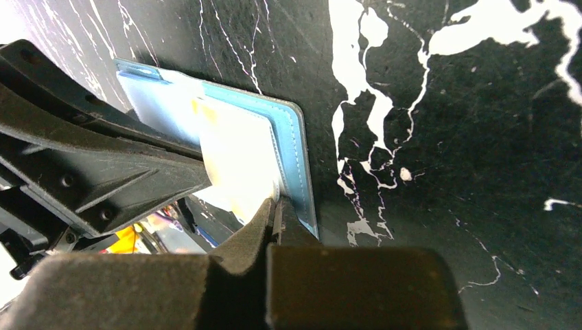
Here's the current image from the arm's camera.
Q: Check whether the point at 81,100 lies at a greater depth than the point at 565,224. True or false?
A: true
Q: Of the two, the point at 453,79 and the point at 84,82, which is closest to the camera?
A: point at 453,79
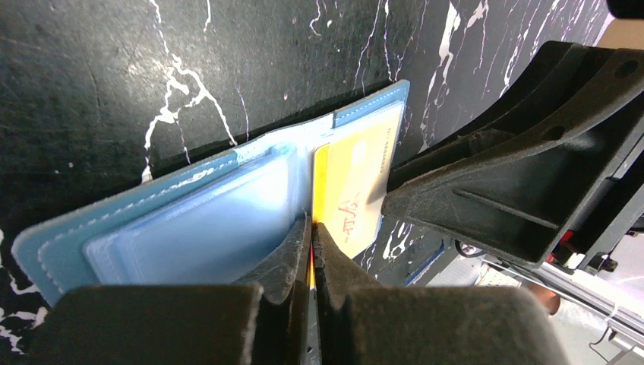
Q: Check whether the point at 42,285 lies at a greater depth than the point at 579,149. True or false?
A: false
Q: Of the two, the point at 615,236 and the point at 238,174, which is closest to the camera?
A: point at 238,174
